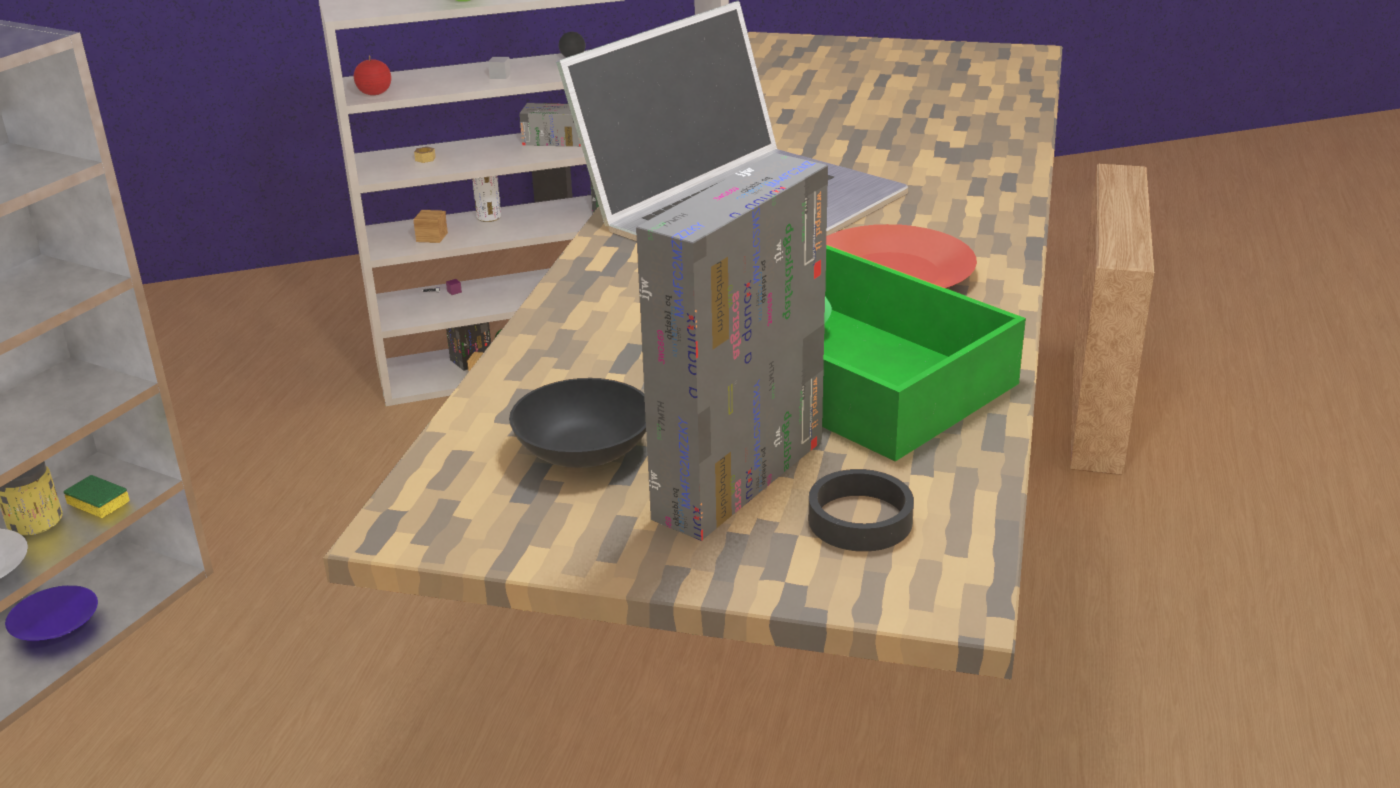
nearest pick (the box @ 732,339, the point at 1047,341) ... The box @ 732,339.
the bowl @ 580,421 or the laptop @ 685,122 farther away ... The laptop.
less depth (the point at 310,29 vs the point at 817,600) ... The point at 817,600.
